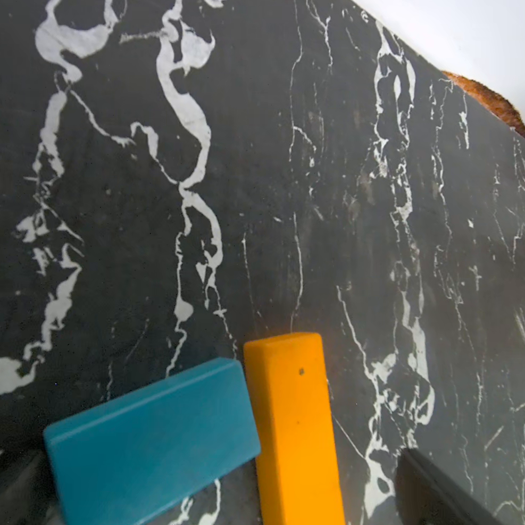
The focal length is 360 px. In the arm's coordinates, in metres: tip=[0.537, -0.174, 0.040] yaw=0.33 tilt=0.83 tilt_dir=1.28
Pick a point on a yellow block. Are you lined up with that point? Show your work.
Yellow block: at (285, 366)
Going straight down, the gripper lands at: (199, 454)
Offset right in the picture ≈ 0.035 m
Offset up in the picture ≈ 0.022 m
Picture right, in the arm's axes = (cos(yaw), sin(yaw)) = (cos(0.33), sin(0.33)) = (0.946, 0.324)
Picture up, in the arm's axes = (-sin(yaw), cos(yaw)) = (-0.324, 0.946)
Move = offset right × picture right + offset up × picture up = 0.035 × (0.946, 0.324) + 0.022 × (-0.324, 0.946) = (0.026, 0.032) m
New position = tip + move = (0.537, -0.174) + (0.026, 0.032) = (0.563, -0.142) m
Length of the move = √(0.026² + 0.032²) = 0.041 m
Lined up (within 0.02 m)? 0.041 ≥ 0.02, so no
